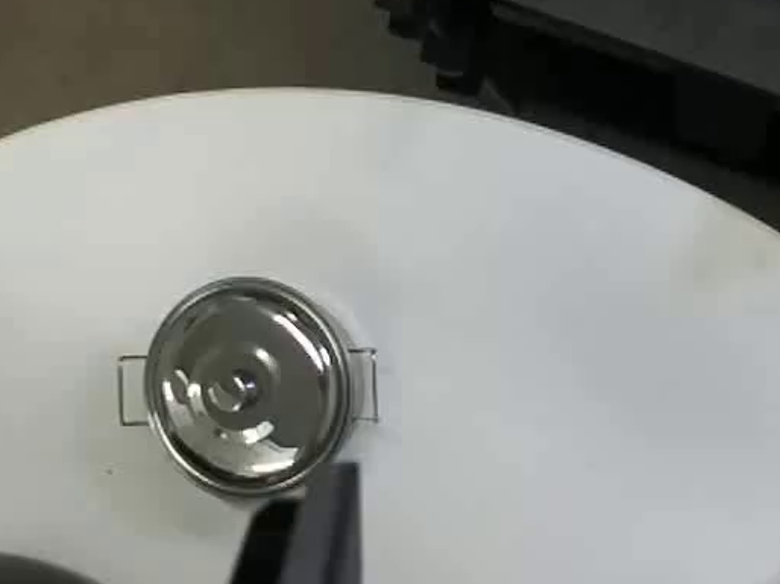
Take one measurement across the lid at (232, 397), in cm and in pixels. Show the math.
Real span: about 9.8 cm
Endpoints: (167, 450), (328, 321)
Span in pixels = sqrt((328 - 167)^2 + (450 - 321)^2) = 206 px
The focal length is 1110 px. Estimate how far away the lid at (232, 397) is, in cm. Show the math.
Depth = focal length * real span / span in pixels = 1110 * 9.8 / 206 = 52.8 cm
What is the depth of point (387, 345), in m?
0.524
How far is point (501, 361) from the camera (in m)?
0.511
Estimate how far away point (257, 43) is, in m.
1.323
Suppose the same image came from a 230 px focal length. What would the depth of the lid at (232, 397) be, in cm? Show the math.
Depth = focal length * real span / span in pixels = 230 * 9.8 / 206 = 10.9 cm
